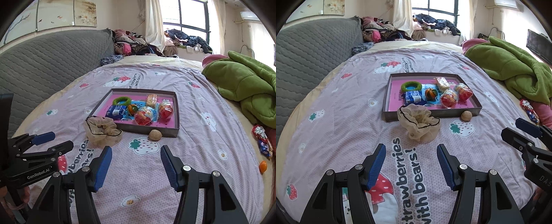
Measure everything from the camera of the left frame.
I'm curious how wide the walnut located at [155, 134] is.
~1.4 inches
